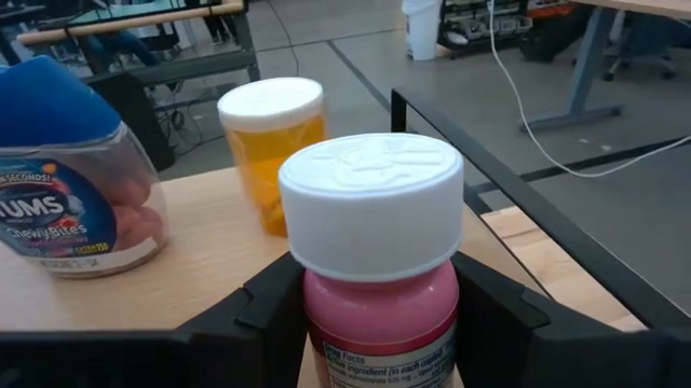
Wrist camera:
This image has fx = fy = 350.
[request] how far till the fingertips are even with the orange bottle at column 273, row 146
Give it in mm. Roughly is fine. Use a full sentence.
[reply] Along the tool axis, the orange bottle at column 273, row 146 sits beyond the tool tip by 48mm.
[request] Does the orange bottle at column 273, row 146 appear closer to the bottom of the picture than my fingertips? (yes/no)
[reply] No.
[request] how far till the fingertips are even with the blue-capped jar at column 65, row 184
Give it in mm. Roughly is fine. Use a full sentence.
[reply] Along the tool axis, the blue-capped jar at column 65, row 184 sits beyond the tool tip by 30mm.
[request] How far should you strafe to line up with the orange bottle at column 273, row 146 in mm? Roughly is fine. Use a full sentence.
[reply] To be in line with the orange bottle at column 273, row 146, the fingertips should slide 39mm to the left.
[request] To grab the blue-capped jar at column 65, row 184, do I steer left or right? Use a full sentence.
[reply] The lateral correction needed for the blue-capped jar at column 65, row 184 is to the left.
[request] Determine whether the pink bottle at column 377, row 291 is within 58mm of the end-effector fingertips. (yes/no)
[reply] yes
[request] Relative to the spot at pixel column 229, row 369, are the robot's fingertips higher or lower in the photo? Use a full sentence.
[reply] In the photo, the robot's fingertips appear higher than the spot at pixel column 229, row 369.
